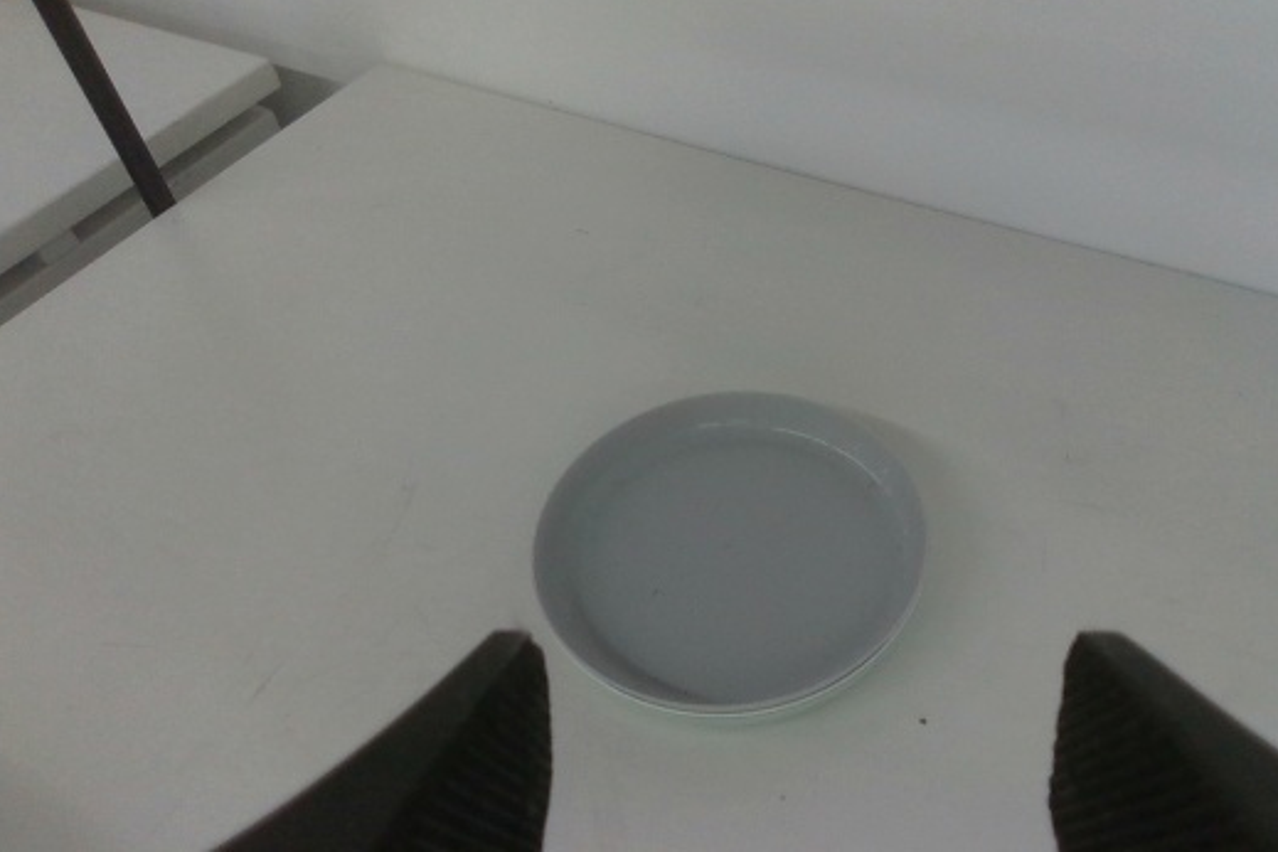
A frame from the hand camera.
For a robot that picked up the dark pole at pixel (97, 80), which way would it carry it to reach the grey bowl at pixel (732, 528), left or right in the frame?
Right

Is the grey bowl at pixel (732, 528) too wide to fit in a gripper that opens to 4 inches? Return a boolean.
True

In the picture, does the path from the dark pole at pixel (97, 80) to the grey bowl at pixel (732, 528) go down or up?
Down

